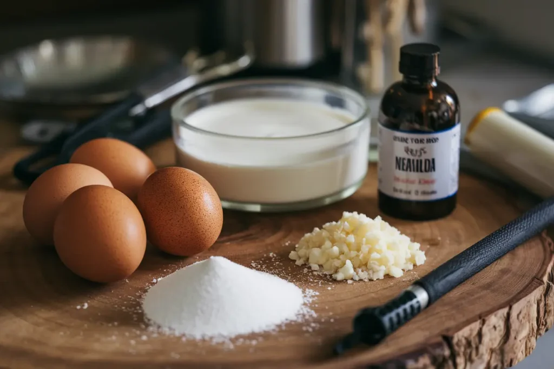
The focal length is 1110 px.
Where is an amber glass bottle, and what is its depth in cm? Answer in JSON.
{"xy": [418, 139], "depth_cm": 63.3}
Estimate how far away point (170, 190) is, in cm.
60.3
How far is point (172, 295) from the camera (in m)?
0.571
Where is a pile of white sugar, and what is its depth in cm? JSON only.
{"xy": [222, 301], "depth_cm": 56.1}
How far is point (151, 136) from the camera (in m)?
0.760
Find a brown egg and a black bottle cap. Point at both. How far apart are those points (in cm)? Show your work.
Brown egg: at (100, 234), depth ~ 56.8 cm
Black bottle cap: at (419, 60), depth ~ 61.8 cm
Gap across the image ~ 19.5 cm
Depth gap = 61.8 - 56.8 = 5.0 cm
Total distance = sqrt(gap across the image**2 + depth gap**2) = sqrt(19.5**2 + 5.0**2) = 20.1 cm
